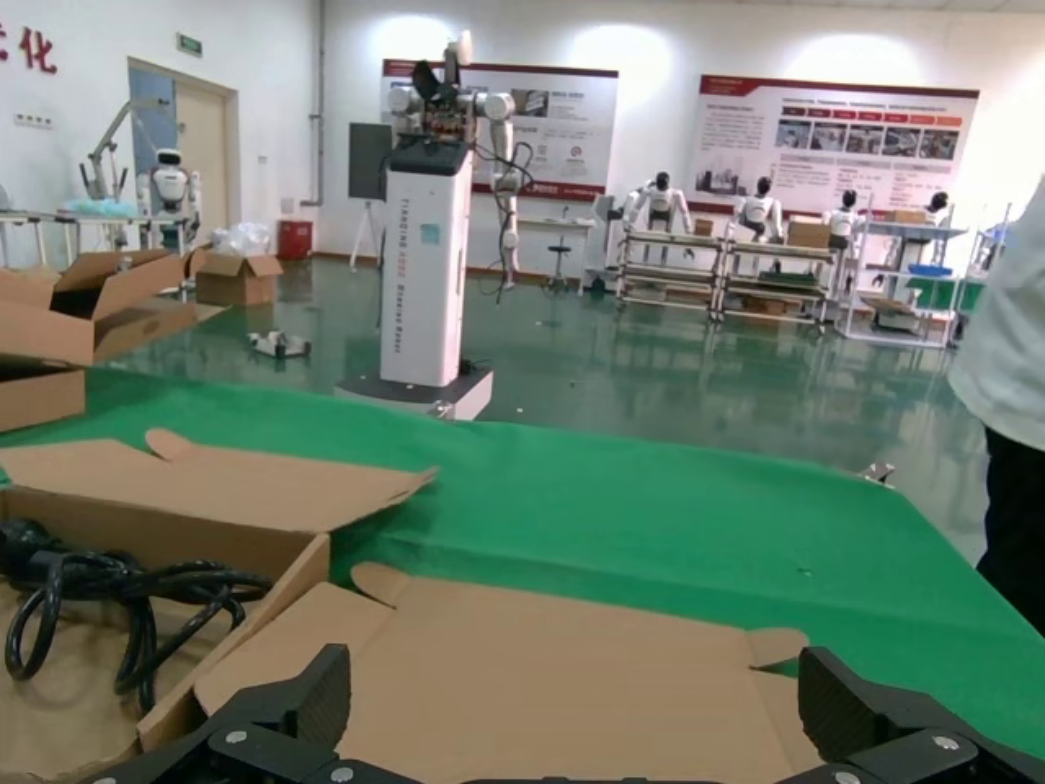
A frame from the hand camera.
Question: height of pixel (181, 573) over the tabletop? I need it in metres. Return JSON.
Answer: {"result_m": 0.05}

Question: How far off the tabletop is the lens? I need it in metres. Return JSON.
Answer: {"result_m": 0.28}

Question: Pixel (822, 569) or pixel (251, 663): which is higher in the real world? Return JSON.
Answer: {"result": "pixel (251, 663)"}

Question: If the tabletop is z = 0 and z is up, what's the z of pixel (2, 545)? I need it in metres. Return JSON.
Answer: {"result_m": 0.03}

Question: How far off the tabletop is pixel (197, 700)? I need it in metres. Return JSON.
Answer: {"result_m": 0.06}

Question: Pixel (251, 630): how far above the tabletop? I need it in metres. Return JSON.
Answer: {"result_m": 0.06}

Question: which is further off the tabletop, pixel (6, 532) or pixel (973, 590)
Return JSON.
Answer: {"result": "pixel (6, 532)"}

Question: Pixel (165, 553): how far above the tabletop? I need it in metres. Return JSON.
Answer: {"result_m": 0.02}

